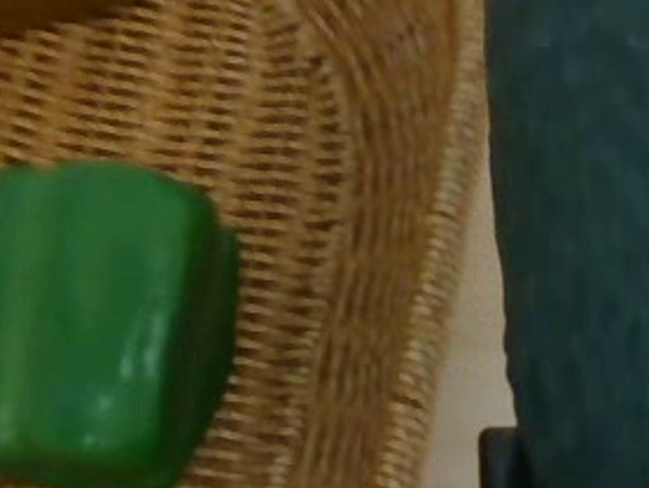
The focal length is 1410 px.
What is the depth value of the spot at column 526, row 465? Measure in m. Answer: About 0.162 meters.
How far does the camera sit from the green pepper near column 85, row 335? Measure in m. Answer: Roughly 0.329 meters.
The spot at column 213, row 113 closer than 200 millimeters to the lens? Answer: no
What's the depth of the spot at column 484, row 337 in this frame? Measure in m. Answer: The depth is 0.373 meters.
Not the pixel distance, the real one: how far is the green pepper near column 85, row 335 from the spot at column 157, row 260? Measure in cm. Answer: It comes to 2.4 centimeters.
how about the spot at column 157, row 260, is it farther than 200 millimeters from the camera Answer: yes
